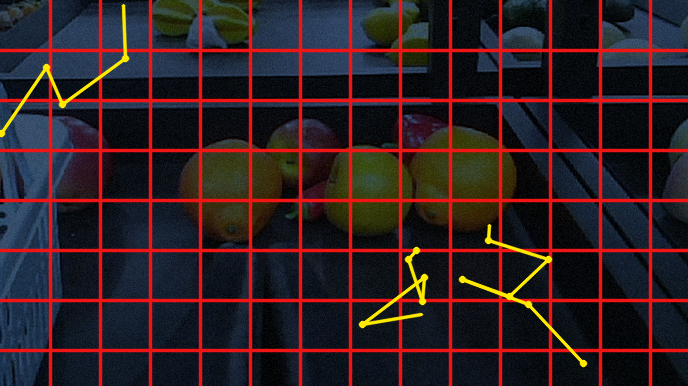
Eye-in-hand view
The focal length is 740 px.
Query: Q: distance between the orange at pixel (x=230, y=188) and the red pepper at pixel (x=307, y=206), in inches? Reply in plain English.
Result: About 3.5 in, straight-line.
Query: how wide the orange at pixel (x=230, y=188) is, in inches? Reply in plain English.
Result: That'd be about 3.6 in.
